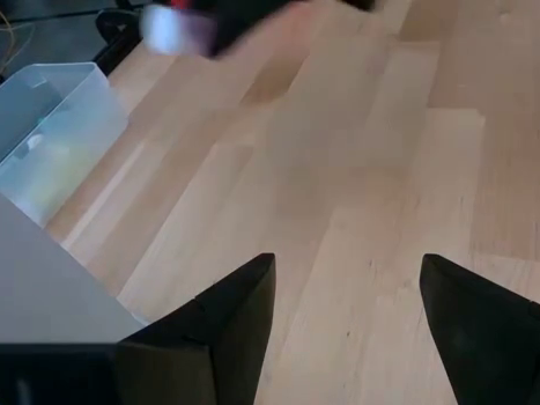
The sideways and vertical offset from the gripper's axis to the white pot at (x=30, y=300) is 0.118 metres left and 0.025 metres down.
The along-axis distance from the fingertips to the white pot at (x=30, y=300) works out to 0.025 metres.
